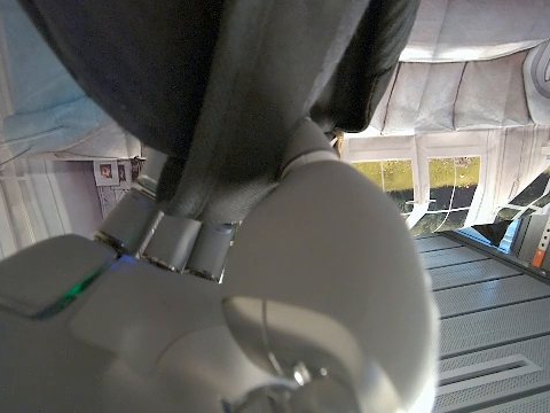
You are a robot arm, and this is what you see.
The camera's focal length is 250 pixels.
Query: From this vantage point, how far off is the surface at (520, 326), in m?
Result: 1.551 m
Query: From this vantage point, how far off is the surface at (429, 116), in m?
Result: 0.713 m
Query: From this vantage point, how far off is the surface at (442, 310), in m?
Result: 1.605 m
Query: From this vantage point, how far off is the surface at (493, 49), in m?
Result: 0.704 m
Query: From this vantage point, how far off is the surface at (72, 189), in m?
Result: 0.469 m
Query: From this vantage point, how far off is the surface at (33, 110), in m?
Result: 0.419 m
